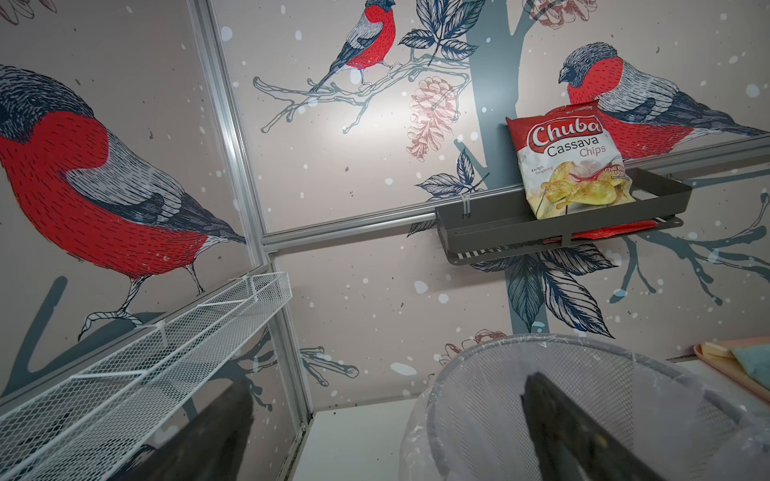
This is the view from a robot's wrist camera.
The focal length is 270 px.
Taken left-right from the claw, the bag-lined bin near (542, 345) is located 20 cm to the right.
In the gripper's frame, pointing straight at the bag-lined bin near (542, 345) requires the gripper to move down.
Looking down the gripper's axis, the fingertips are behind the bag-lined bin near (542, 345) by 18 cm.
